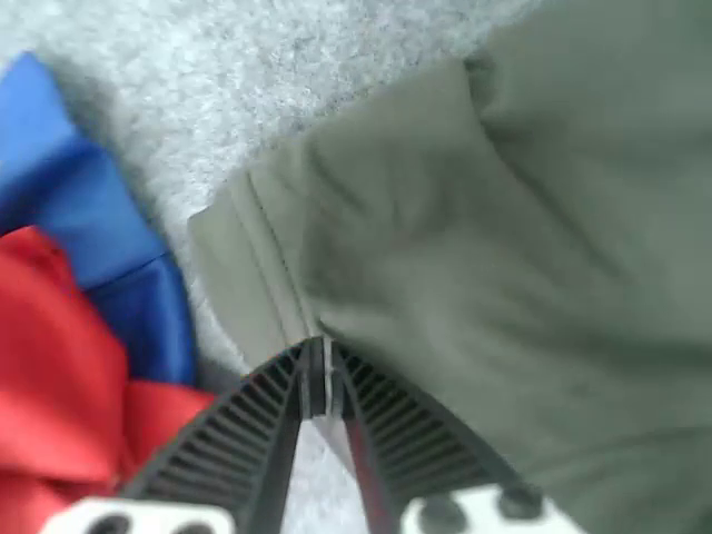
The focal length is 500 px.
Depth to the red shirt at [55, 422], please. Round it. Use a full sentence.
From where the picture was taken, the red shirt at [55, 422] is about 12 cm away.

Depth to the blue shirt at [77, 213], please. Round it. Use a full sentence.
From where the picture was taken, the blue shirt at [77, 213] is about 18 cm away.

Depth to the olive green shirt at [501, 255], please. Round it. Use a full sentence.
From where the picture was taken, the olive green shirt at [501, 255] is about 16 cm away.

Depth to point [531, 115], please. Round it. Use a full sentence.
From where the picture was taken, point [531, 115] is about 15 cm away.

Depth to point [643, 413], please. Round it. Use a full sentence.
From where the picture was taken, point [643, 413] is about 15 cm away.

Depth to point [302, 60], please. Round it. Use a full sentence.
From where the picture was taken, point [302, 60] is about 17 cm away.

